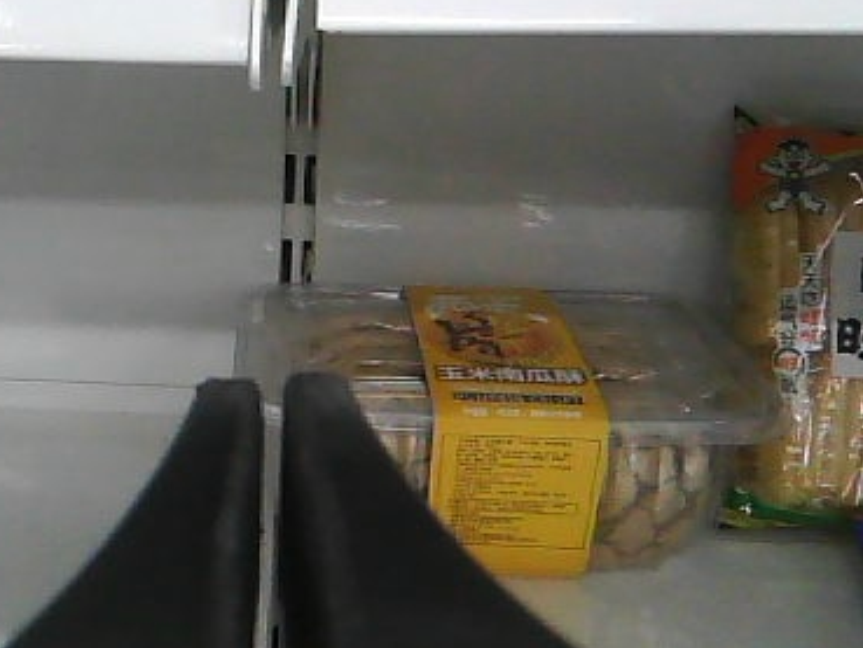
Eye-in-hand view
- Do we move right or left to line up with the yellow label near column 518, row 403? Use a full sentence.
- With respect to the fingers, the yellow label near column 518, row 403 is located on the right.
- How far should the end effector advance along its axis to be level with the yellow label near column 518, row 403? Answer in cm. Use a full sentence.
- The gripper's remaining advance to be level with the yellow label near column 518, row 403 is 31.5 cm.
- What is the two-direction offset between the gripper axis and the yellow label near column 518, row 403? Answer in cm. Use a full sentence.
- It's 10.8 cm to the right and 19.3 cm down in the gripper's frame.
